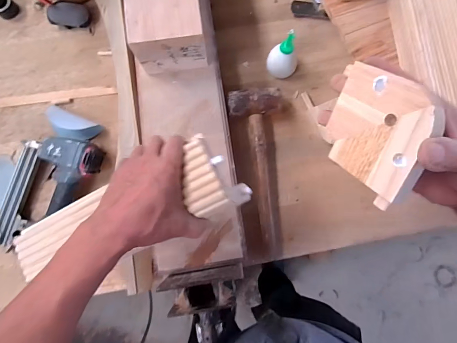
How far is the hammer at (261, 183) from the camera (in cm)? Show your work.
Edges: (270, 87), (270, 259)
Physical size across the line of sight ≈ 33.8 cm
Size in the image = 259 - 87 = 172 px
Focal length ≈ 310 px
Depth = focal length × physical size / size in the image = 310 × 33.8 / 172 = 60.9 cm
